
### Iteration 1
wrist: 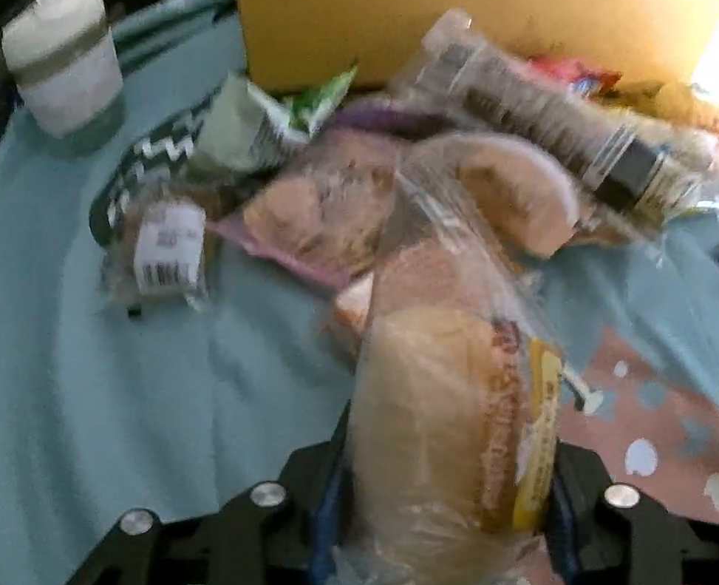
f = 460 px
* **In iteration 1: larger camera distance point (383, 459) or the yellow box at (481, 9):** yellow box at (481, 9)

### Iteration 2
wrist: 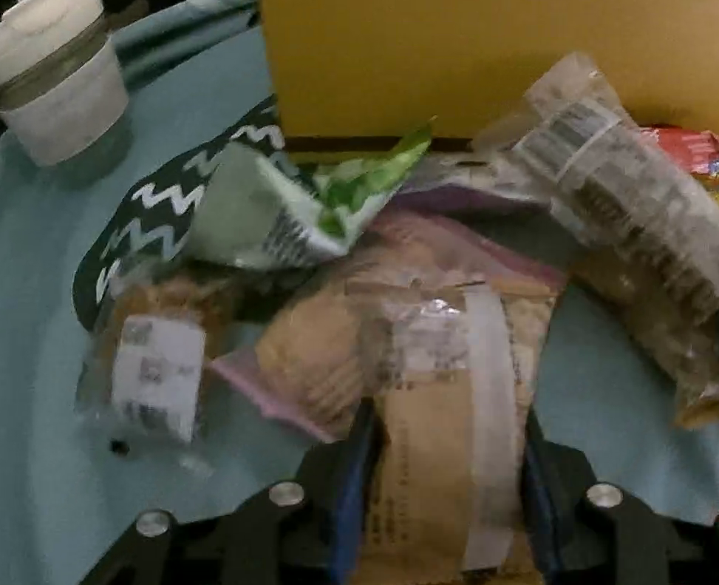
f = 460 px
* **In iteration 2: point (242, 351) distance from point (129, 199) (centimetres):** 14
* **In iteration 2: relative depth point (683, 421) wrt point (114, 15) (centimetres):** -19
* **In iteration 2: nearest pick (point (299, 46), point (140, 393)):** point (140, 393)
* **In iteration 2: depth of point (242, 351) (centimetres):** 15
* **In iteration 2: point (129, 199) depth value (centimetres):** 22
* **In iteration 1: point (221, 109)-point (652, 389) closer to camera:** point (652, 389)
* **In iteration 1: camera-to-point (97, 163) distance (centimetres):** 28
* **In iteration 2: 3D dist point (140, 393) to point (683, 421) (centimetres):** 19
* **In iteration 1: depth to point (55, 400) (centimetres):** 18
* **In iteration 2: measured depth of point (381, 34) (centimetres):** 16
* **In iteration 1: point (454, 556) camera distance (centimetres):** 7
